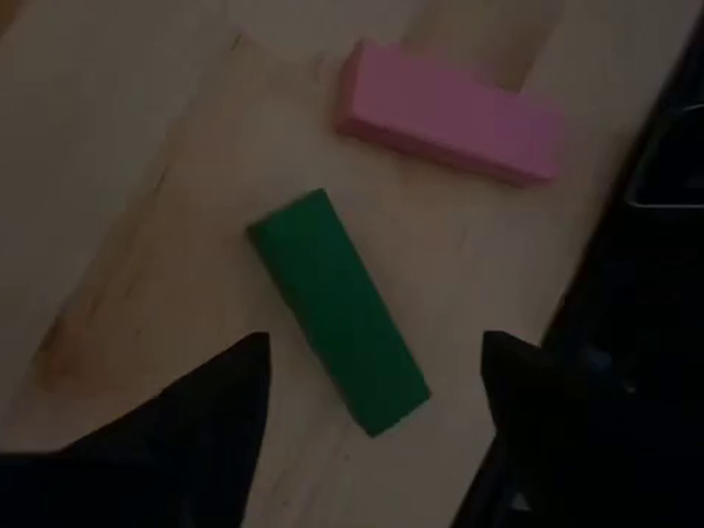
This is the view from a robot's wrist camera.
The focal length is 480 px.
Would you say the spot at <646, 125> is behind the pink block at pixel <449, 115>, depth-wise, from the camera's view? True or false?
True.
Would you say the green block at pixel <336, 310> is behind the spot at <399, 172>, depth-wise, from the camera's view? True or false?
False.
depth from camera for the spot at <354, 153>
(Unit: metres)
Around 0.154 metres.
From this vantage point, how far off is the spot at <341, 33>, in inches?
Estimated at 5.9 inches.
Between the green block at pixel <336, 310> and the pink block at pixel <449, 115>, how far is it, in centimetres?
It comes to 7.3 centimetres.
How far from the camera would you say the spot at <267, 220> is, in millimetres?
It's about 133 millimetres away.
